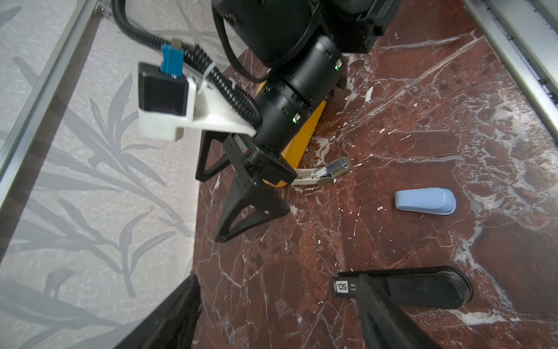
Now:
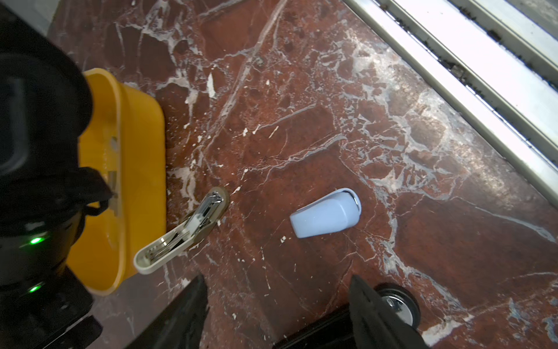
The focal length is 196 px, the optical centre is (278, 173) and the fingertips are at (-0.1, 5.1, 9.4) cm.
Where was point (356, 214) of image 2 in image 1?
[452, 207]
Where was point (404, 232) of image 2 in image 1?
[485, 239]
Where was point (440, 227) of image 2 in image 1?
[520, 248]
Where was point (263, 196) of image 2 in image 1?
[377, 175]
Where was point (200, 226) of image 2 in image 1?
[324, 175]
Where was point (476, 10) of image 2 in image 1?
out of view
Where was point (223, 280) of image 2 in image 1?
[321, 217]
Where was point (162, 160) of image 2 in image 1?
[313, 128]
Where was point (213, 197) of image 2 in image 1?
[340, 162]
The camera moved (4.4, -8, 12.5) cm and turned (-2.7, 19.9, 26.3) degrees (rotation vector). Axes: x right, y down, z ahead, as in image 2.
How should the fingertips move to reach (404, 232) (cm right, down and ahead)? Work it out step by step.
Same point in image 1: (485, 239)
Lens distortion: small
Corrected for the turn = (485, 239) rotated by (2.7, -19.9, -26.3) degrees = (381, 153)
Shift in y = 153 - 232 = -79 px
Pixels from centre = 153 - 173 = -20 px
Depth = (focal length × move down - pixels from centre × move ahead) / shift = (196 × (-8) - (-20) × 12.5) / (-79) = (-1568 - (-250)) / (-79) = -1318 / (-79) = 16.7 cm
Right of the camera ≈ 10.8 cm
Down from the camera ≈ 4.7 cm
From the fingertips = (right, down, depth) - fingertips = (10.8, 4.7, 16.7) - (-0.1, 5.1, 9.4) = (10.9, -0.4, 7.3) cm
Between the fingers? no
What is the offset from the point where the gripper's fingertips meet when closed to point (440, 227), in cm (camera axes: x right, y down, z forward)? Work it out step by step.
Same point in image 1: (520, 248)
Lens distortion: small
Corrected for the turn = (520, 248) rotated by (2.7, -19.9, -26.3) degrees = (400, 149)
Shift in y = 149 - 227 = -78 px
Pixels from centre = 149 - 173 = -24 px
Depth = (focal length × move down - pixels from centre × move ahead) / shift = (196 × (-8) - (-24) × 12.5) / (-78) = (-1568 - (-300)) / (-78) = -1268 / (-78) = 16.3 cm
Right of the camera ≈ 13.6 cm
Down from the camera ≈ 4.2 cm
From the fingertips = (right, down, depth) - fingertips = (13.6, 4.2, 16.3) - (-0.1, 5.1, 9.4) = (13.7, -0.9, 6.9) cm
Between the fingers? no
